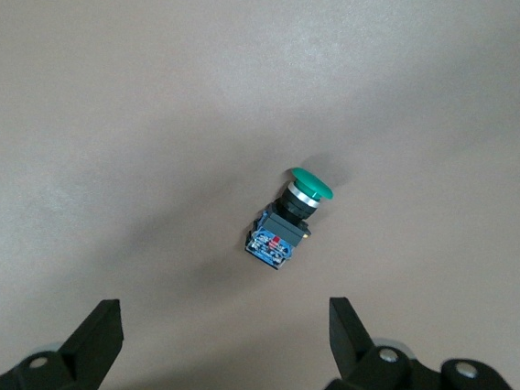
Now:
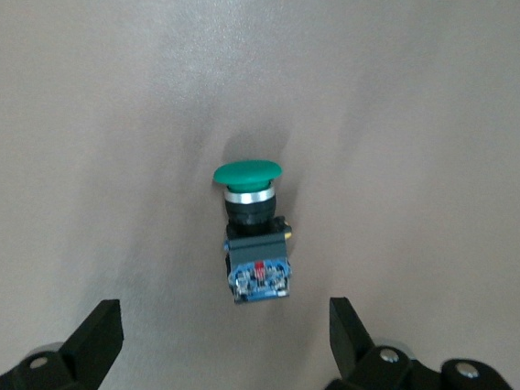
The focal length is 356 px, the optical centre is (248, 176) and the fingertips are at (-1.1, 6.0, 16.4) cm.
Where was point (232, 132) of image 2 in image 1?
[317, 153]
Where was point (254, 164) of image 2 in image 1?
[319, 181]
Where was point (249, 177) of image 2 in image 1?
[313, 185]
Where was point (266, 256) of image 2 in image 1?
[284, 237]
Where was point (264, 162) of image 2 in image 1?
[324, 184]
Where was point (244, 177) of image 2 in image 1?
[312, 184]
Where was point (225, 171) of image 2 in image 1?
[301, 172]
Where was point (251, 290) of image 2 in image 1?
[259, 249]
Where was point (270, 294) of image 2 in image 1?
[268, 261]
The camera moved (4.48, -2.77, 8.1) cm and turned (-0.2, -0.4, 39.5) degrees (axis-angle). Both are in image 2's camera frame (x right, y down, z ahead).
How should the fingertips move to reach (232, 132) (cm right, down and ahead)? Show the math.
Match in image 1: (317, 153)
Lens distortion: small
Corrected for the turn = (317, 153) rotated by (0.2, 0.4, -39.5) degrees = (289, 112)
Disparity in x = 289 - 232 = 57 px
Pixels from centre = 289 - 248 = 41 px
Depth = (focal length * move right - pixels from centre * move ahead) / disparity = (356 * 4.48 - 41 * 8.1) / 57 = (1594.88 - 332.1) / 57 = 1262.78 / 57 = 22.2 cm
Right of the camera = (x - centre x) * depth / focal length = (232 - 248) * 22.2 / 356 = -1.0 cm
Down from the camera = (y - centre y) * depth / focal length = (132 - 176) * 22.2 / 356 = -2.7 cm
Offset = (right, down, depth) - fingertips = (-1.0, -2.7, 22.2) - (-1.1, 6.0, 16.4) = (0.1, -8.7, 5.8) cm
Between the fingers? no
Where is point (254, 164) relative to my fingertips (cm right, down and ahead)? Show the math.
Match in image 1: (319, 181)
Lens distortion: small
Corrected for the turn = (319, 181) rotated by (0.2, 0.4, -39.5) degrees = (308, 133)
Disparity in x = 308 - 254 = 54 px
Pixels from centre = 308 - 248 = 60 px
Depth = (focal length * move right - pixels from centre * move ahead) / disparity = (356 * 4.48 - 60 * 8.1) / 54 = (1594.88 - 486) / 54 = 1108.88 / 54 = 20.5 cm
Right of the camera = (x - centre x) * depth / focal length = (254 - 248) * 20.5 / 356 = 0.3 cm
Down from the camera = (y - centre y) * depth / focal length = (164 - 176) * 20.5 / 356 = -0.7 cm
Offset = (right, down, depth) - fingertips = (0.3, -0.7, 20.5) - (-1.1, 6.0, 16.4) = (1.4, -6.7, 4.1) cm
Between the fingers? no
